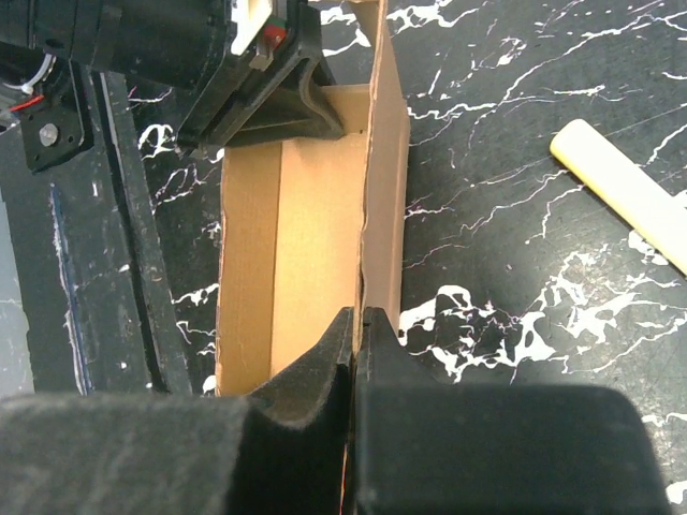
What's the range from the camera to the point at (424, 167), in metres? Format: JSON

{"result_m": 0.293}

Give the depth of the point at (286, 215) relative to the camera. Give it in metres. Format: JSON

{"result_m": 0.282}

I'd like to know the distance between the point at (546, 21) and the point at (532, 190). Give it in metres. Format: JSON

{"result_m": 0.103}

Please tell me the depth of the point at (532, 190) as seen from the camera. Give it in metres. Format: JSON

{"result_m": 0.265}

